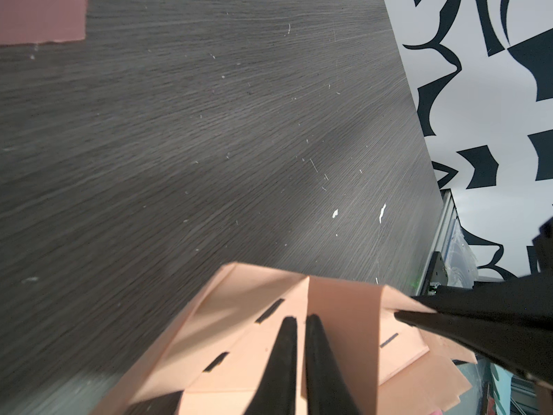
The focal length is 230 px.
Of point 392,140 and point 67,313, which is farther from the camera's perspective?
point 392,140

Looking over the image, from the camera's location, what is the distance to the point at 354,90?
0.309 meters

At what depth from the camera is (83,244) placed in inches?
5.00

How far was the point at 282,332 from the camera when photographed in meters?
0.084

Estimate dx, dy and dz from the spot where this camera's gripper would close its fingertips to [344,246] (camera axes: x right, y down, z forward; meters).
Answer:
(0.070, -0.006, 0.166)

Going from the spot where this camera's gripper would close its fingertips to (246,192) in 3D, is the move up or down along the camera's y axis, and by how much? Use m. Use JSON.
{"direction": "up", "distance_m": 0.059}

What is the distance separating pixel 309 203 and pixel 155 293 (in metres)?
0.145

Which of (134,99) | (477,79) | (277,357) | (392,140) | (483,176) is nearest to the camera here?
(277,357)

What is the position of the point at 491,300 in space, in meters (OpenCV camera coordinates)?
(0.106, 0.043, 0.105)

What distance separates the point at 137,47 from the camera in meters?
0.149

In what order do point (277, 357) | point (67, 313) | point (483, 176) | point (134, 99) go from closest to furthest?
point (277, 357) < point (67, 313) < point (134, 99) < point (483, 176)

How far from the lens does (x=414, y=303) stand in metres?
0.119

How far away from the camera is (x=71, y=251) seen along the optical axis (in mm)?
124

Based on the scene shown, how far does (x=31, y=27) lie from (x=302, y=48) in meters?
0.211

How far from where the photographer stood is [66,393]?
120 mm

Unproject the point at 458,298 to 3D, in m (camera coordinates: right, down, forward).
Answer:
(0.096, 0.045, 0.115)

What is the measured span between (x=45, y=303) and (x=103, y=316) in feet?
0.076

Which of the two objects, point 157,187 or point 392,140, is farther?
point 392,140

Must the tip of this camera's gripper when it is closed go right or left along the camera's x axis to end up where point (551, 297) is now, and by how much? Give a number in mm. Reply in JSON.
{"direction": "right", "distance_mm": 113}

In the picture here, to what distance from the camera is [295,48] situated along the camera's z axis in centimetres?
24.0

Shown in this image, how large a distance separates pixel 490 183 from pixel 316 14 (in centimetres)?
52.9

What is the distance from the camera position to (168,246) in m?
0.150

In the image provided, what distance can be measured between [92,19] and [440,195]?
616mm

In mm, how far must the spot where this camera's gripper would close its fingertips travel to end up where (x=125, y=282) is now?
99

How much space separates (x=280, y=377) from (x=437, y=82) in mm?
613

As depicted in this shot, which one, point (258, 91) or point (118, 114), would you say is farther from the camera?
point (258, 91)

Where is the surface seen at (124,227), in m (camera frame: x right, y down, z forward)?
(-0.083, 0.010, 0.138)
